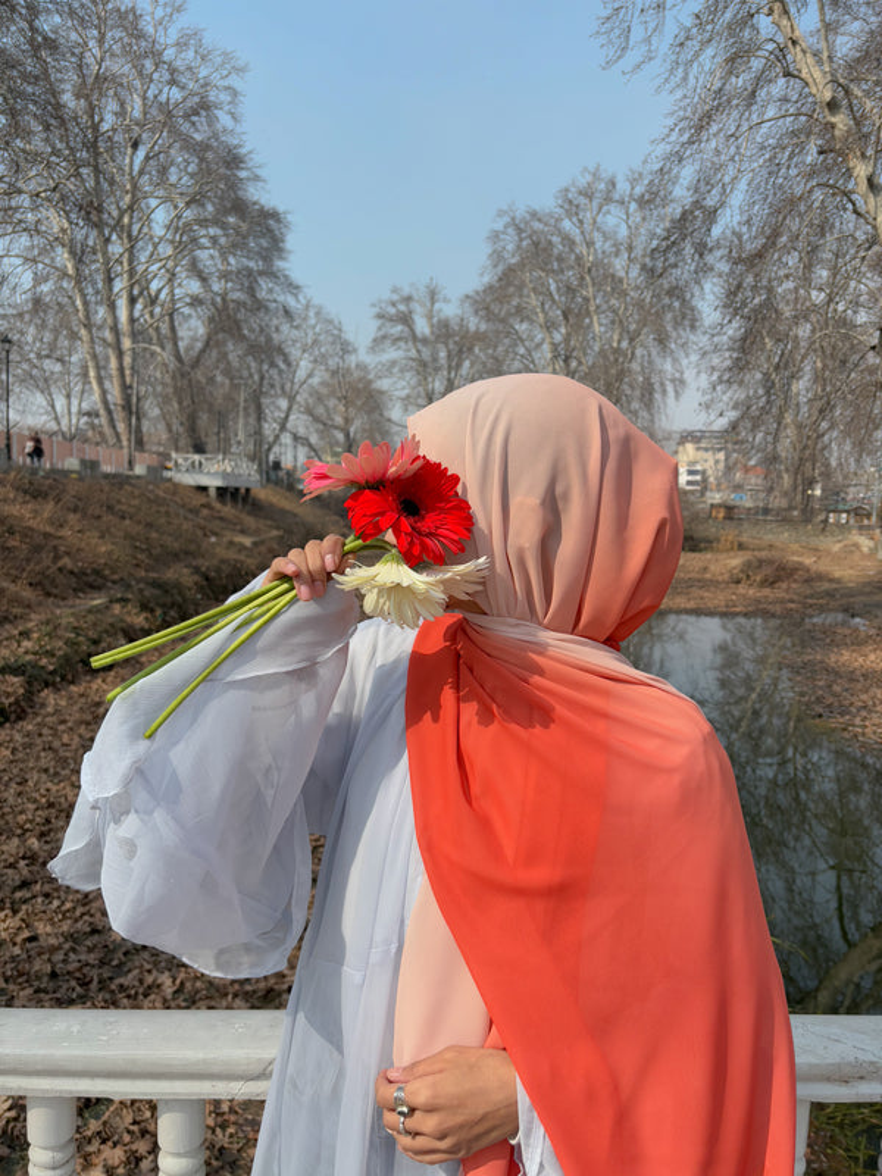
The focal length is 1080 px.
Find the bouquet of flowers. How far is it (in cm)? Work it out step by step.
Position in the image: (379, 585)
Edge pixels: (109, 694), (459, 497)
Size in pixels = sqrt((459 - 109)^2 + (694 - 497)^2) = 402 px
Real size: about 31.0 cm
Depth = focal length * real size / size in pixels = 1080 * 31.0 / 402 = 83.3 cm
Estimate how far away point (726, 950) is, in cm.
83.6
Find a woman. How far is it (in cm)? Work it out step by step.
Position in the image: (472, 840)
Edge pixels: (413, 422), (537, 1175)
Size in pixels = sqrt((537 - 413)^2 + (1175 - 422)^2) = 763 px
Real size: about 61.8 cm
Depth = focal length * real size / size in pixels = 1080 * 61.8 / 763 = 87.5 cm
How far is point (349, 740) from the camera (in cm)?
100.7
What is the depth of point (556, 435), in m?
0.91
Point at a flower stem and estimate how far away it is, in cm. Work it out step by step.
Position in the image: (184, 626)
Edge pixels: (91, 666), (284, 584)
Size in pixels = sqrt((284 - 91)^2 + (666 - 584)^2) = 210 px
Real size: about 17.1 cm
Depth = focal length * real size / size in pixels = 1080 * 17.1 / 210 = 87.9 cm
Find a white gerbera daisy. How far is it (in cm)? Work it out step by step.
Position in the image: (410, 588)
Edge pixels: (341, 587), (481, 582)
Size in pixels = sqrt((481 - 341)^2 + (587 - 582)^2) = 140 px
Real size: about 10.5 cm
Depth = focal length * real size / size in pixels = 1080 * 10.5 / 140 = 81.0 cm
